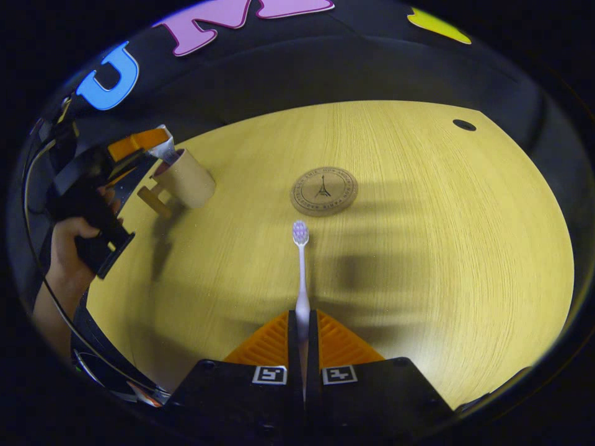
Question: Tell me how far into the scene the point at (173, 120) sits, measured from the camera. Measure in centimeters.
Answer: Roughly 47.7 centimeters

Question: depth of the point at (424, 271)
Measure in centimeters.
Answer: Roughly 16.3 centimeters

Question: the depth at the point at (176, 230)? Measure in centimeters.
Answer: Roughly 30.9 centimeters

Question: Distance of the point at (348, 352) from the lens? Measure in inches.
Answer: Roughly 3.2 inches

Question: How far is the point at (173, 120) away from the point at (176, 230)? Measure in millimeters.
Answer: Roughly 472 millimeters

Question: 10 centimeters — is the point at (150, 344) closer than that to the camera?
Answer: No

